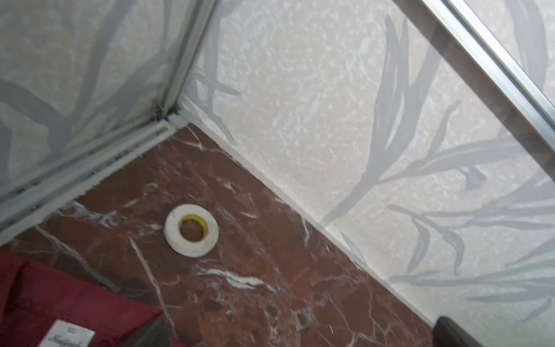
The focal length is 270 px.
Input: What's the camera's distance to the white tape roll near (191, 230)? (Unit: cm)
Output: About 40.0 cm
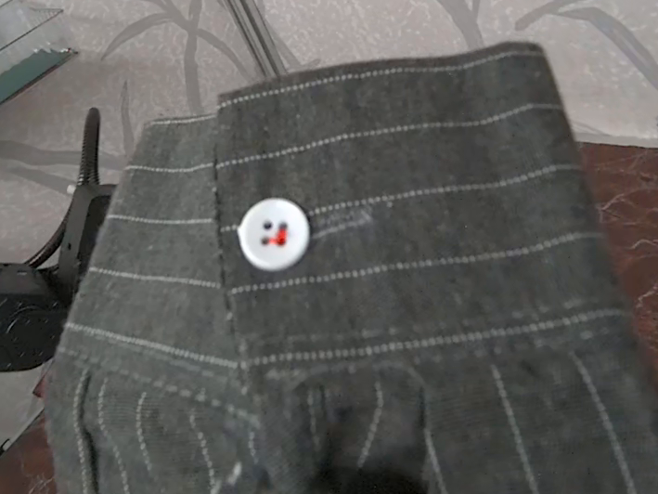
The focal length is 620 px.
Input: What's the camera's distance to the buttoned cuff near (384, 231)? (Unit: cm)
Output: About 10.1 cm
